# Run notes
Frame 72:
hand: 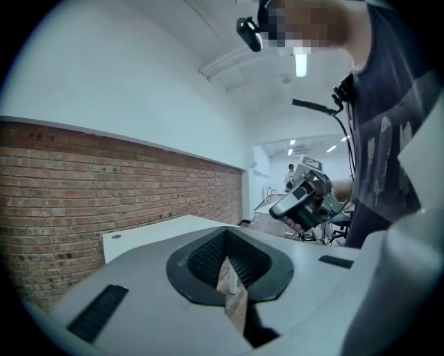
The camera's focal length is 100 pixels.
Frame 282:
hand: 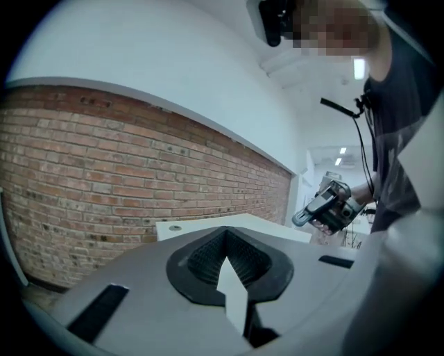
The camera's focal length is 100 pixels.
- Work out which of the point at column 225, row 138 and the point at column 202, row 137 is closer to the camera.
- the point at column 202, row 137
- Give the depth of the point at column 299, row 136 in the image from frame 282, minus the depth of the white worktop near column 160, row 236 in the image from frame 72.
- 4.6 ft
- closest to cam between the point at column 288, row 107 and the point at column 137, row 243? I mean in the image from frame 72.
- the point at column 137, row 243
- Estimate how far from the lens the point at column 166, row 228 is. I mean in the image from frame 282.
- 1.5 ft
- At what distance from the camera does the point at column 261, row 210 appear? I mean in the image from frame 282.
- 4.2 ft
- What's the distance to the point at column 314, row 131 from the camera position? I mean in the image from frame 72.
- 5.3 ft
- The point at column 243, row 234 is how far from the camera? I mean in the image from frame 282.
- 0.3 ft
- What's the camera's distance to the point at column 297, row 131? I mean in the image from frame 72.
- 5.9 ft
